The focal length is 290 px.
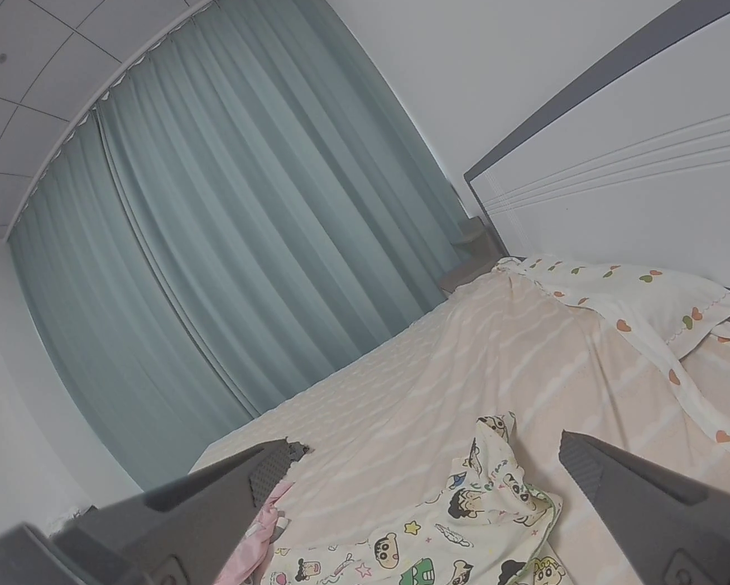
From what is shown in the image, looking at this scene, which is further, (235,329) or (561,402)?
(235,329)

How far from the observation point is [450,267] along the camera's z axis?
1646 mm

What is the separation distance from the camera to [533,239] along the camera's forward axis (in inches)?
35.25

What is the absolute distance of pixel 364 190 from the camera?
1545 millimetres

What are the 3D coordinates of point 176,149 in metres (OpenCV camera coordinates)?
(-1.172, -0.851, 1.527)

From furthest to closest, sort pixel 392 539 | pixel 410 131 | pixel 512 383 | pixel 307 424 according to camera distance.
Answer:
pixel 410 131 > pixel 307 424 > pixel 512 383 > pixel 392 539

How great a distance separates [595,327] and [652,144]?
314 mm

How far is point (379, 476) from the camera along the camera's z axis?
1.695 feet

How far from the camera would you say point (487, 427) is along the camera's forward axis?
1.121 feet

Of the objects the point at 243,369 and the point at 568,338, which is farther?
the point at 243,369

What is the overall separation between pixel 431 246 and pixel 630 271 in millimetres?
1264

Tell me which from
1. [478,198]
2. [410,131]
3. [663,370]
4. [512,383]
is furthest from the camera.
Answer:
[410,131]

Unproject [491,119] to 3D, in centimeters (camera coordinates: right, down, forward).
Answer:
(36.3, -52.7, 73.3)

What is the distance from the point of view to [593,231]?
1.807 feet

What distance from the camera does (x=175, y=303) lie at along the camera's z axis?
1.642 meters

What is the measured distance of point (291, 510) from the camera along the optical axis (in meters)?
0.570

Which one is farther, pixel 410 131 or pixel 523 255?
pixel 410 131

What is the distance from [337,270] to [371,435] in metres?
1.042

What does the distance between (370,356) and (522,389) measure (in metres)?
0.916

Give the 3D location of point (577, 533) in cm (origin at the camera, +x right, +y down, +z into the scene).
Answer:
(21.4, 26.0, 19.4)

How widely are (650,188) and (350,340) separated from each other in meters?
1.496

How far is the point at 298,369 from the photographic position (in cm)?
167.8

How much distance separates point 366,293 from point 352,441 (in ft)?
3.219
